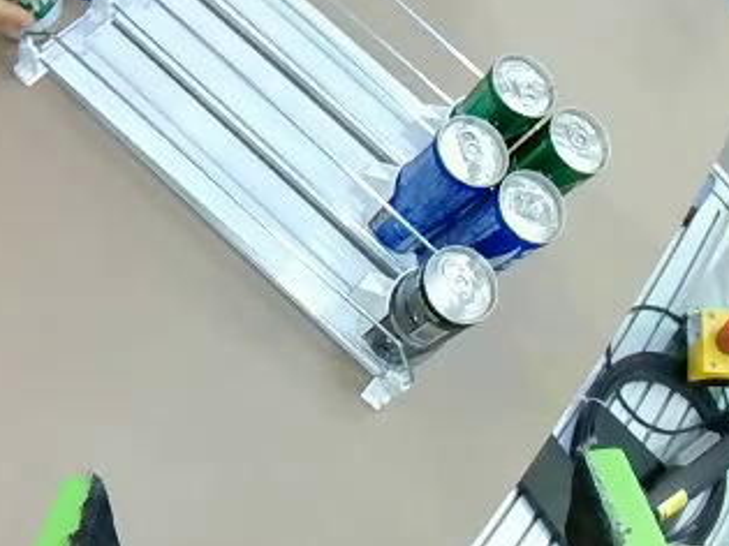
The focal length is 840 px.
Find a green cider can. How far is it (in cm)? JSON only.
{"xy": [514, 91], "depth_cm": 56.3}
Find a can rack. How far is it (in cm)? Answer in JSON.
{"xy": [267, 112], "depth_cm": 66.2}
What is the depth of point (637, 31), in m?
0.829
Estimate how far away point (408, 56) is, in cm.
72.7
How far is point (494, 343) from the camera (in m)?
0.656
